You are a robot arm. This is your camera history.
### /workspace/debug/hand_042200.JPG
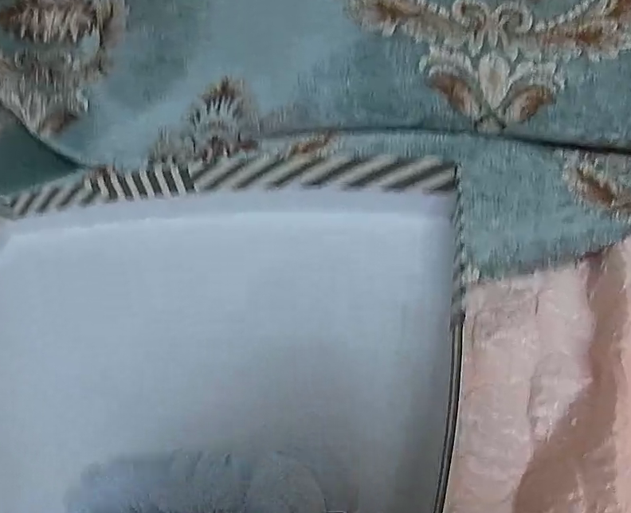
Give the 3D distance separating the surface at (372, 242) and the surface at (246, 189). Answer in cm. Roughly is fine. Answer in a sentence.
That's roughly 8cm.
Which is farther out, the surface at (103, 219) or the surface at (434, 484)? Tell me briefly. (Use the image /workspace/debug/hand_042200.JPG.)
The surface at (103, 219).
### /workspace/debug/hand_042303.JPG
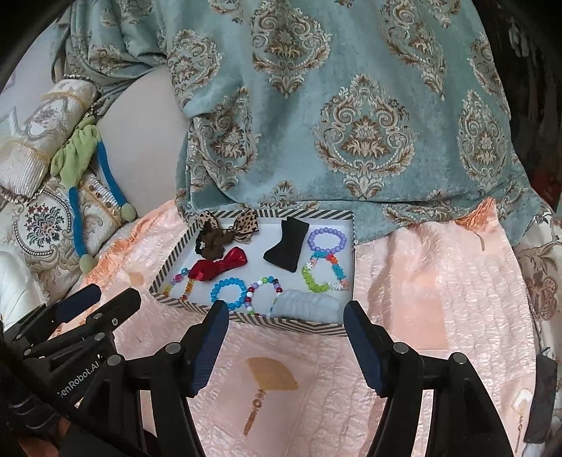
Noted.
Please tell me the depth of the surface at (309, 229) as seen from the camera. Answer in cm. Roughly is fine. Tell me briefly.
Somewhere near 41cm.
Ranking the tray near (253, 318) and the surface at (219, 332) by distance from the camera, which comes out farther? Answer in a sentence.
The tray near (253, 318) is more distant.
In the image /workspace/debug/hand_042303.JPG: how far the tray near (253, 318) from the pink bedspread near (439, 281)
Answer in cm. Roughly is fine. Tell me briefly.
Estimated: 29cm.
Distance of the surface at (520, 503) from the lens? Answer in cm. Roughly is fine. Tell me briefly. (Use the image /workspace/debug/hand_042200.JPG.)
Close to 14cm.
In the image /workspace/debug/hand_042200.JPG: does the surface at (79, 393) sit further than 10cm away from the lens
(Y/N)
Y.
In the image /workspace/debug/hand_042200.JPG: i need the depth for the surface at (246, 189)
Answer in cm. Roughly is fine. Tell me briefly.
27cm, roughly.
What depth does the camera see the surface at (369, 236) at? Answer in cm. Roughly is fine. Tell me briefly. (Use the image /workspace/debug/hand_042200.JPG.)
Close to 25cm.
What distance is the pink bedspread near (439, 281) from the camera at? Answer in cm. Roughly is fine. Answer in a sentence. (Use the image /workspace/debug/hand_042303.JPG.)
The camera is 27cm from the pink bedspread near (439, 281).
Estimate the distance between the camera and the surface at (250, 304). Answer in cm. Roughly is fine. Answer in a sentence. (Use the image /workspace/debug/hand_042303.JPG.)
It's 31cm away.
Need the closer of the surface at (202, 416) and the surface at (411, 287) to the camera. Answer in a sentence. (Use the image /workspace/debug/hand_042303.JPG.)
I'd say the surface at (202, 416).
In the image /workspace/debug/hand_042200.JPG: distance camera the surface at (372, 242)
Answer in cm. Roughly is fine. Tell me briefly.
Depth: 25cm.
